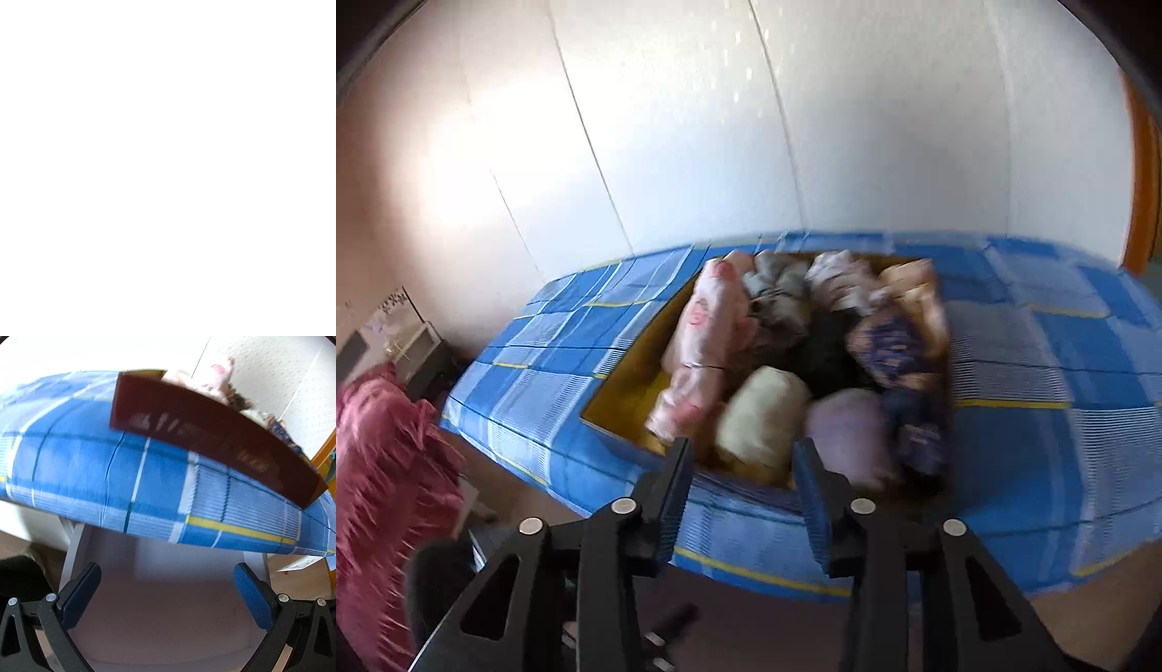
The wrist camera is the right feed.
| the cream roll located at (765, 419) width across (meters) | 0.057 |
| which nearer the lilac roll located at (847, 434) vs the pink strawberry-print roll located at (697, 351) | lilac roll |
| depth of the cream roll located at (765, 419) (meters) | 0.207 |
